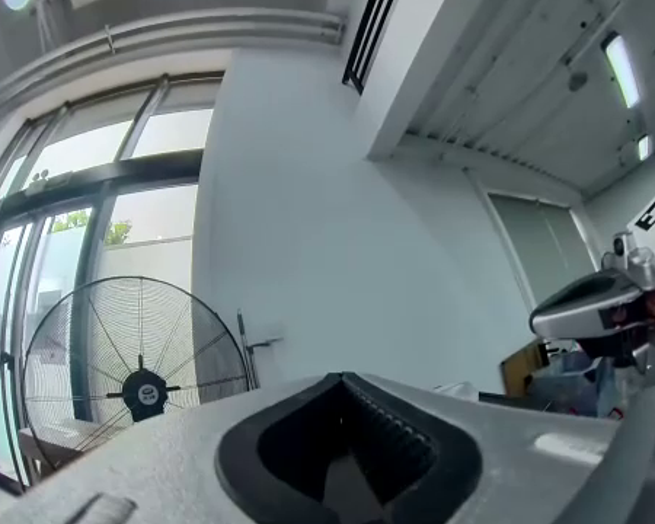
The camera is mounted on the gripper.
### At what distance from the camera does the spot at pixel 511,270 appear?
about 151.7 cm

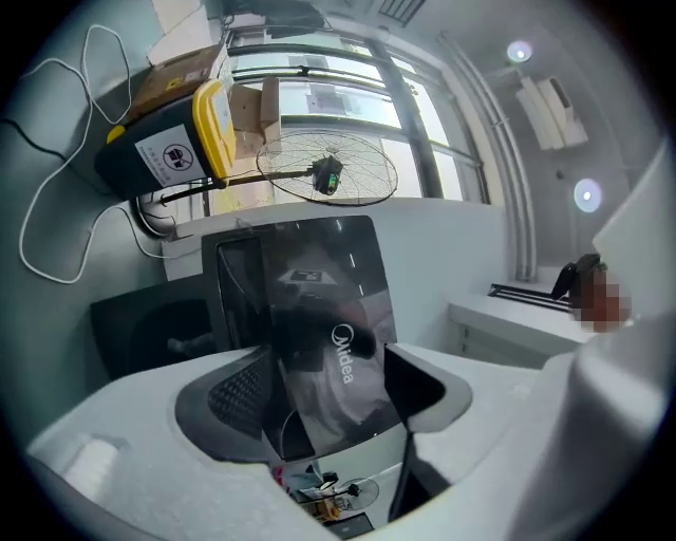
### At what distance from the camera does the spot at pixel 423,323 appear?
about 153.5 cm

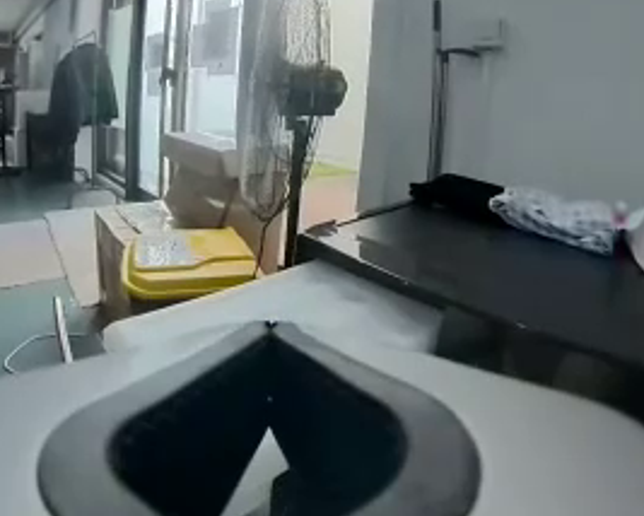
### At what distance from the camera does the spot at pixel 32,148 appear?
about 406.5 cm

